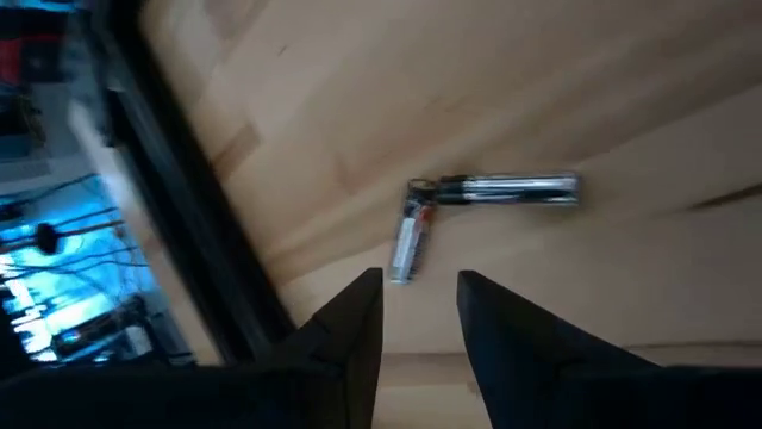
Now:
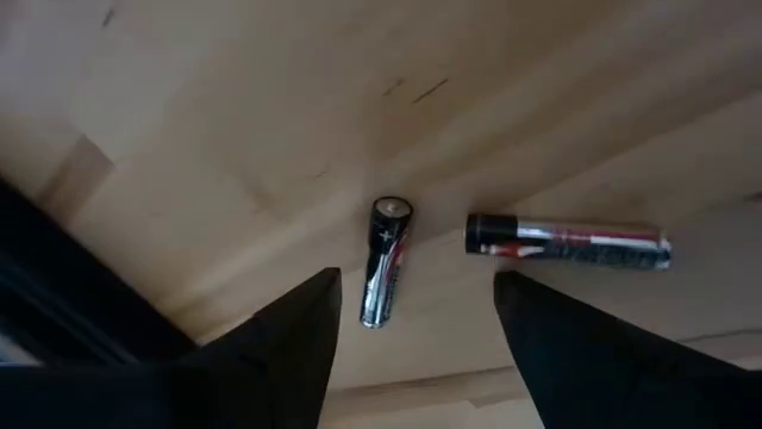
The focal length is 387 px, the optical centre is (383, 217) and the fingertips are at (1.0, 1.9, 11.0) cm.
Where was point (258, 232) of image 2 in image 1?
[334, 200]
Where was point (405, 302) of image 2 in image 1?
[428, 265]
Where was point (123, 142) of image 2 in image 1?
[271, 127]
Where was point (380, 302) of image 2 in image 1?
[404, 257]
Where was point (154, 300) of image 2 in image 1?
[257, 250]
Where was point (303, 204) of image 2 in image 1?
[365, 180]
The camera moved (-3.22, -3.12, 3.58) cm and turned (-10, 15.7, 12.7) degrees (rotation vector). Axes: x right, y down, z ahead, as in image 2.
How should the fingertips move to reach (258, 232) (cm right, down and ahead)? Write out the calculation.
Match in image 1: (334, 200)
Lens distortion: small
Without the rotation = (334, 200) rotated by (10, -15.7, -12.7) degrees = (207, 152)
Disparity in y = 152 - 232 = -80 px
Pixels from centre = 152 - 217 = -65 px
Depth = (focal length · move down - pixels from centre · move ahead) / disparity = (387 · (-3.12) - (-65) · 3.58) / (-80) = (-1207.44 - (-232.7)) / (-80) = -974.74 / (-80) = 12.2 cm
Right of the camera = (x - centre x) · depth / focal length = (258 - 383) · 12.2 / 387 = -3.9 cm
Down from the camera = (y - centre y) · depth / focal length = (232 - 217) · 12.2 / 387 = 0.5 cm
From the fingertips = (right, down, depth) - fingertips = (-3.9, 0.5, 12.2) - (1.0, 1.9, 11.0) = (-4.9, -1.4, 1.2) cm
If I closed now, would that point be between the fingertips? no
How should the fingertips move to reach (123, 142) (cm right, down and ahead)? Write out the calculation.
Match in image 1: (271, 127)
Lens distortion: small
Without the rotation = (271, 127) rotated by (10, -15.7, -12.7) degrees = (102, 80)
Disparity in y = 80 - 142 = -62 px
Pixels from centre = 80 - 217 = -137 px
Depth = (focal length · move down - pixels from centre · move ahead) / disparity = (387 · (-3.12) - (-137) · 3.58) / (-62) = (-1207.44 - (-490.46)) / (-62) = -716.98 / (-62) = 11.6 cm
Right of the camera = (x - centre x) · depth / focal length = (123 - 383) · 11.6 / 387 = -7.8 cm
Down from the camera = (y - centre y) · depth / focal length = (142 - 217) · 11.6 / 387 = -2.2 cm
From the fingertips = (right, down, depth) - fingertips = (-7.8, -2.2, 11.6) - (1.0, 1.9, 11.0) = (-8.8, -4.1, 0.6) cm
If I closed now, would that point be between the fingertips? no
